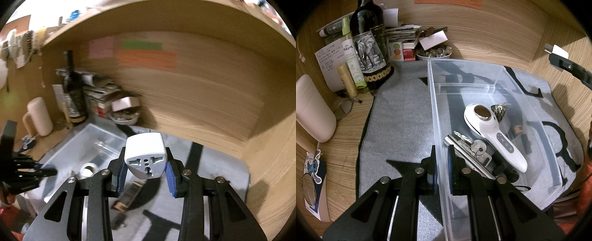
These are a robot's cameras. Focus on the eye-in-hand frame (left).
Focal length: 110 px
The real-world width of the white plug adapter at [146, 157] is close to 1.4 inches.
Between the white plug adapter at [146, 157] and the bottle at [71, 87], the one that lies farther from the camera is the bottle.
